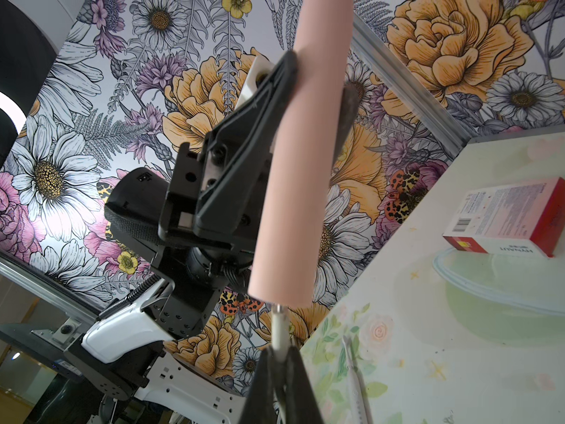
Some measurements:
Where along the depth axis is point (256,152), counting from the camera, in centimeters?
10.7 cm
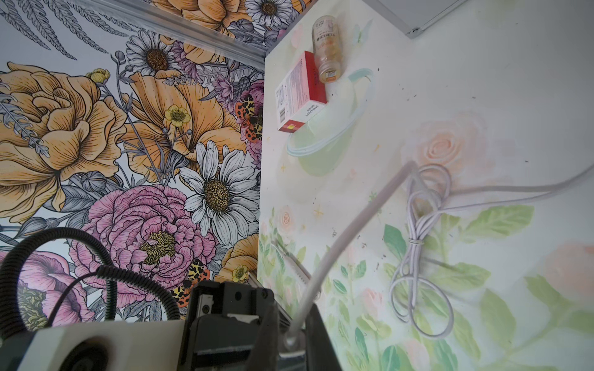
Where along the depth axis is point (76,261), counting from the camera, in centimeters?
52.2 cm
